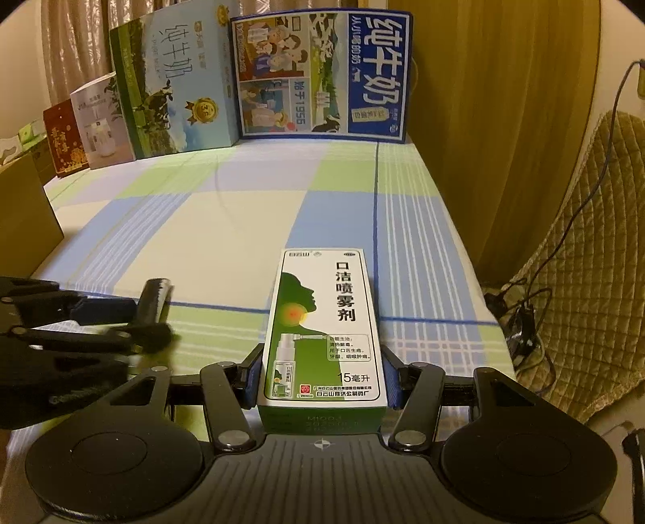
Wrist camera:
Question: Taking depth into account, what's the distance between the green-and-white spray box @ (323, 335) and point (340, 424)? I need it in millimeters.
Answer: approx. 40 millimeters

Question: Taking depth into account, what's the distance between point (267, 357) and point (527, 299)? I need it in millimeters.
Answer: approx. 651 millimeters

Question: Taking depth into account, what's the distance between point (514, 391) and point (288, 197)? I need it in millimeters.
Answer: approx. 292 millimeters

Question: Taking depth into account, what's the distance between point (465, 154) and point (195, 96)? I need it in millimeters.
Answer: approx. 528 millimeters

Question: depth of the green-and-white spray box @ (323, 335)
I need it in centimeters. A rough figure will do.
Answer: approx. 13 centimeters

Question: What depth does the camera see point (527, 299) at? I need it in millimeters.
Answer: approx. 559 millimeters

